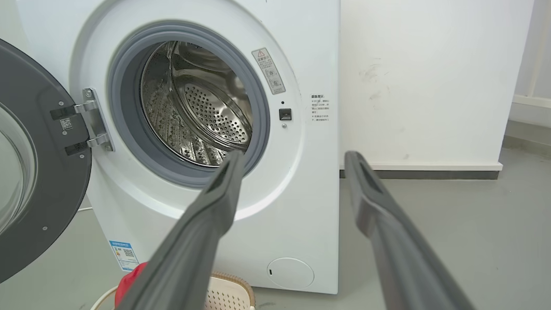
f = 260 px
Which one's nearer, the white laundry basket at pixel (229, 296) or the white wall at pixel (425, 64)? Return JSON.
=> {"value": "white laundry basket"}
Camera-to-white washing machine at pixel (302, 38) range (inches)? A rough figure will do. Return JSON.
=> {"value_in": 15}
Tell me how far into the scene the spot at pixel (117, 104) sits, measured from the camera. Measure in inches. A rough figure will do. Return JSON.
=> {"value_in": 21}
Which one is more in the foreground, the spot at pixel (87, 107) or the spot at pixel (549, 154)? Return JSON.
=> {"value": "spot at pixel (87, 107)"}
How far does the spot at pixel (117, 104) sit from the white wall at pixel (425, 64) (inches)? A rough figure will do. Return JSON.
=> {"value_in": 38}
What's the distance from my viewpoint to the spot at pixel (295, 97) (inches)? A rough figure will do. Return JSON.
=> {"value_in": 18}
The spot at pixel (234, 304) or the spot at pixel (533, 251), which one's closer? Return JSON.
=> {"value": "spot at pixel (234, 304)"}
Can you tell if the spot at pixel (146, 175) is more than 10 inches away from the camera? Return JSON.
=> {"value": true}
